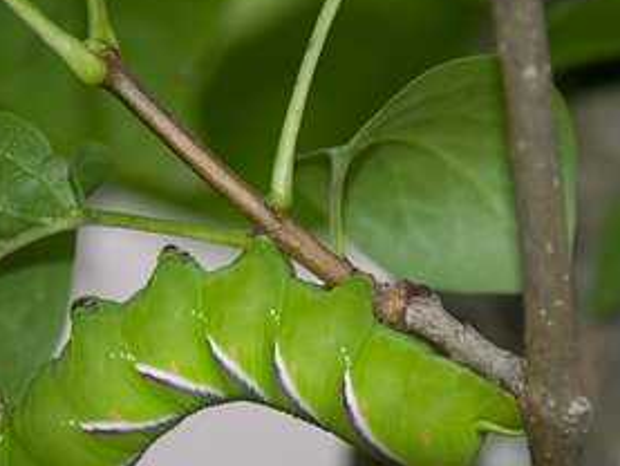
From the camera, how far is the thin stem near (310, 245)? 28cm.
How far back from the lens is the point at (379, 323)? 28cm.
What's the distance to the point at (1, 133) from the camera position? 29cm.
